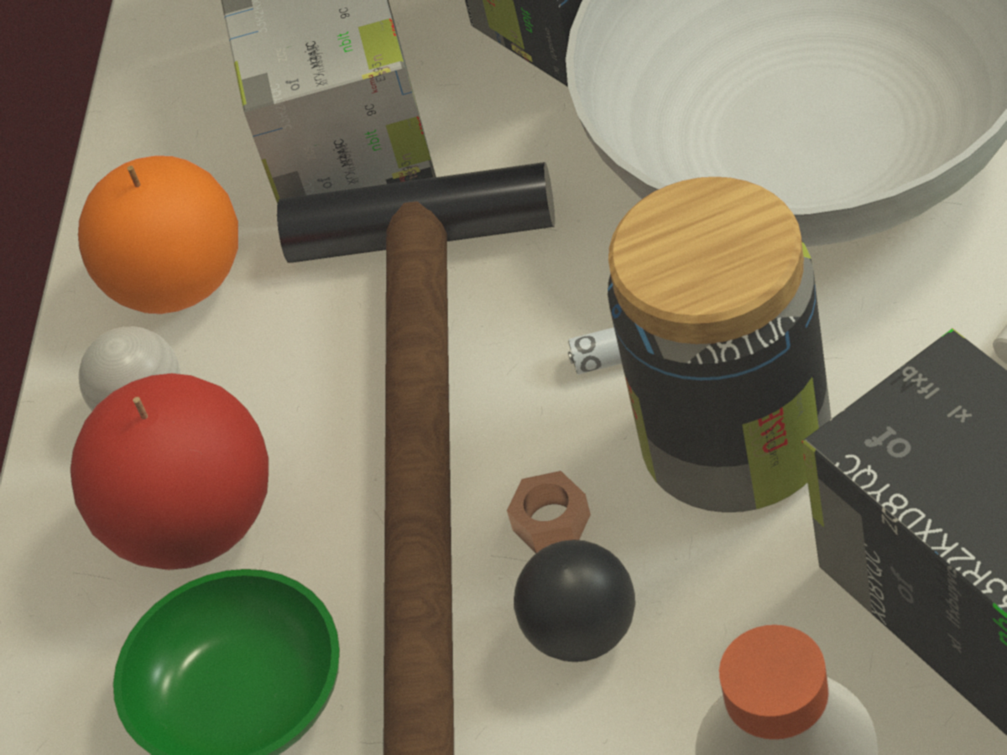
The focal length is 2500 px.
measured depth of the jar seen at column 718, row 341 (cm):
83.7
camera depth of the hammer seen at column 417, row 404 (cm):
94.1
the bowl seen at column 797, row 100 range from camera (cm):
103.3
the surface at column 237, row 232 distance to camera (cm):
101.2
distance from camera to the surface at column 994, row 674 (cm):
81.7
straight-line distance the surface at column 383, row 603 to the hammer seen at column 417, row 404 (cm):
7.7
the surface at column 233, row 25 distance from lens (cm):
102.5
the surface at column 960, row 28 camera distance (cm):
101.9
